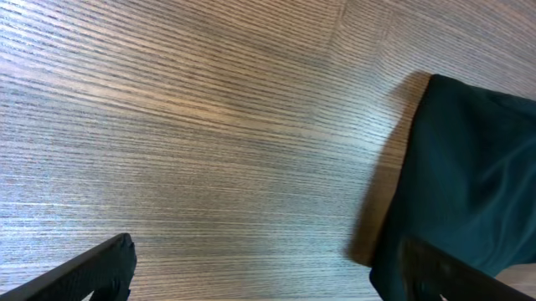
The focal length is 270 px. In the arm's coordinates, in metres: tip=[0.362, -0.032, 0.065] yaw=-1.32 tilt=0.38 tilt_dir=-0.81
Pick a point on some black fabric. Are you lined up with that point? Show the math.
Black fabric: pixel (464, 205)
Where the gripper would land: (225, 173)
Gap right in the image ~ 0.200 m
Gap up in the image ~ -0.046 m
Image right, in the arm's axes = (cos(yaw), sin(yaw)) = (cos(-1.32), sin(-1.32)) = (0.248, -0.969)
Image up, in the arm's axes = (-sin(yaw), cos(yaw)) = (0.969, 0.248)
Move = gap right * image right + gap up * image up = 0.200 * (0.248, -0.969) + (-0.046) * (0.969, 0.248) = (0.005, -0.205) m
New position = tip + move = (0.362, -0.032) + (0.005, -0.205) = (0.367, -0.237) m
Length of the move = sqrt(0.005**2 + (-0.205)**2) = 0.205 m
Lined up (within 0.02 m)? 0.205 >= 0.02, so no
